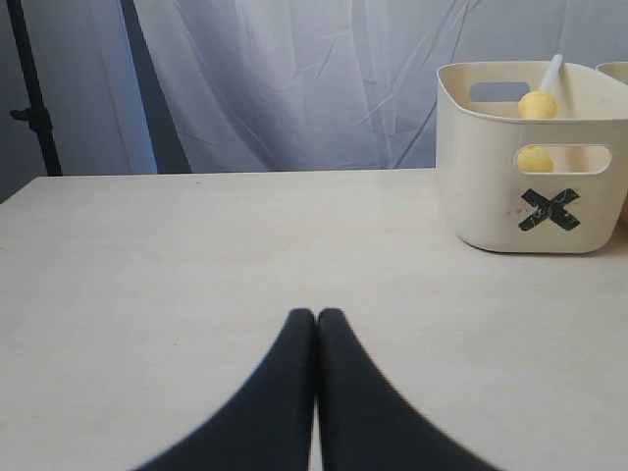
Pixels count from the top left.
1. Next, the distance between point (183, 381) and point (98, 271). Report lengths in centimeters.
19cm.
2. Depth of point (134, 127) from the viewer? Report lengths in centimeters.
103cm.
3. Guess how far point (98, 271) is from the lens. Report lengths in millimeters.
503mm.
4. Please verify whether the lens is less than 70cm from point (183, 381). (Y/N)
Y.
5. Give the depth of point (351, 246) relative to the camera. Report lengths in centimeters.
52cm.
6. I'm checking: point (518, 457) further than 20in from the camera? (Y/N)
N.
